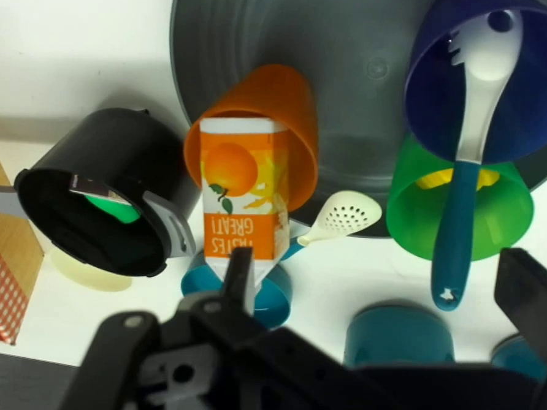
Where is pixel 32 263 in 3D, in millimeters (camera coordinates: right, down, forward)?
(-261, 63, 495)

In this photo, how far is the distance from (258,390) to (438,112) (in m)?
0.184

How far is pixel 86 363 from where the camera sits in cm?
9.6

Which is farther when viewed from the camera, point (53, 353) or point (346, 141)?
point (53, 353)

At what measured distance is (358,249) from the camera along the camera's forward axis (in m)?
0.410

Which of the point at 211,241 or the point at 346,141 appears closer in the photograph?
the point at 211,241

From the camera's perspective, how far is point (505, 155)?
22.0 centimetres

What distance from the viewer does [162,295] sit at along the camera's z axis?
1.749 ft

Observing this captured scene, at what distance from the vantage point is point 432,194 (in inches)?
11.75

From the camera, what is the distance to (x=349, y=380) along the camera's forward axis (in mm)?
82

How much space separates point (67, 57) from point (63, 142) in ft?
0.222

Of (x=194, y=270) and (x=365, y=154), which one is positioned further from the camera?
(x=194, y=270)

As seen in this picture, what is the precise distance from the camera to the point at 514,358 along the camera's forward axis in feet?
1.458

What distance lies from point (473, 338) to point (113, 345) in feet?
1.522

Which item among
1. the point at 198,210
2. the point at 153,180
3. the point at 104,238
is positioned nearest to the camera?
the point at 153,180

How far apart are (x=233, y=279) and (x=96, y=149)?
21.1cm

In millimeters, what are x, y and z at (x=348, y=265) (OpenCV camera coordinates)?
(72, 57, 428)

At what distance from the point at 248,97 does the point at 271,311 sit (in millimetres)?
305

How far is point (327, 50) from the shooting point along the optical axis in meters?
0.288

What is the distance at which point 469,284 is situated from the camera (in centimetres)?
41.9

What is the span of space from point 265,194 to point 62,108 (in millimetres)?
226

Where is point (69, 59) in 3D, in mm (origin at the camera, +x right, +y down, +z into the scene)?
(-150, -107, 336)

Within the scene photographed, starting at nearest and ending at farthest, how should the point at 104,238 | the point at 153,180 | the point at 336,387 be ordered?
1. the point at 336,387
2. the point at 153,180
3. the point at 104,238
